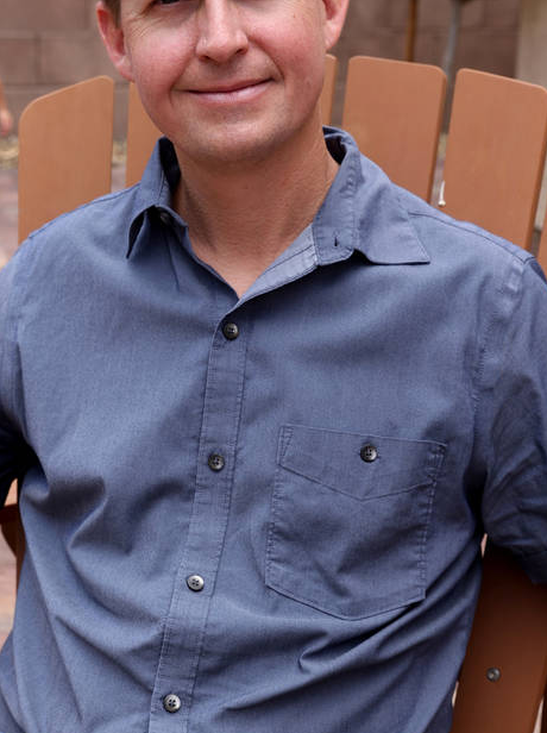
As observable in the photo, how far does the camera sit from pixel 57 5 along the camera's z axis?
8.62 meters

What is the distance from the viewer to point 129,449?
1.57m

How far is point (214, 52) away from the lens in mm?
1531

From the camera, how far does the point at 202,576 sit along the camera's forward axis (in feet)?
4.98

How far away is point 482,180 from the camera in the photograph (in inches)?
77.5

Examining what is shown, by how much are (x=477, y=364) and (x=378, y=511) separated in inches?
7.2

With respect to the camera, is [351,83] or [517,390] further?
[351,83]

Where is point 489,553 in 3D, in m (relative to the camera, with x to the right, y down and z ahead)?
(0.25, 0.22, 1.69)

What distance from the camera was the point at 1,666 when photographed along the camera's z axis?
66.4 inches

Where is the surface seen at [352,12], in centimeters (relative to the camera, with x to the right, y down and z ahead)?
(46, -208, 884)

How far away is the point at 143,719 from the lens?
1502 millimetres

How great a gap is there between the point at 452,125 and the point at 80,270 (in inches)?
24.2

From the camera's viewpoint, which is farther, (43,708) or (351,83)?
(351,83)

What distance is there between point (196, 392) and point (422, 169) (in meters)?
0.68

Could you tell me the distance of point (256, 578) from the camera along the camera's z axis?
152 centimetres

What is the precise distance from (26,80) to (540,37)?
307 centimetres

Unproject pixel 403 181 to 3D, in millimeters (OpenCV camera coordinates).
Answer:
(184, -261, 2105)

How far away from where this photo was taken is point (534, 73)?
7.54 metres

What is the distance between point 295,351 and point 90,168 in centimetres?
65

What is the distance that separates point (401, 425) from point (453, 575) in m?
0.18
